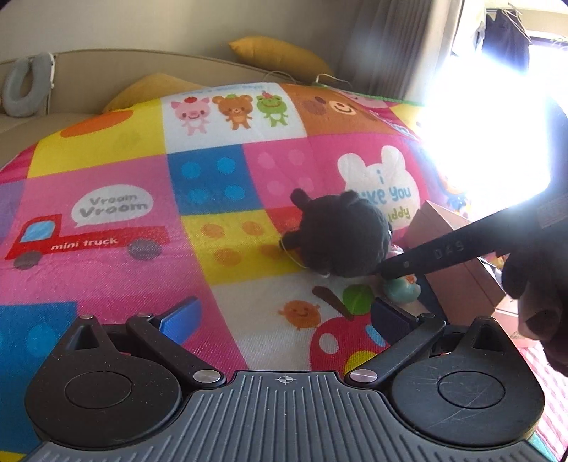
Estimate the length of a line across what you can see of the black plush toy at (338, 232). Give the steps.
Actual span: about 8.2 cm
Edges: (300, 224), (389, 244)
Apparent span = sqrt((389 - 300)^2 + (244 - 224)^2) = 91 px
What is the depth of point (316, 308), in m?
0.199
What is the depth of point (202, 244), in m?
0.223
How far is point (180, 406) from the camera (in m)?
0.050
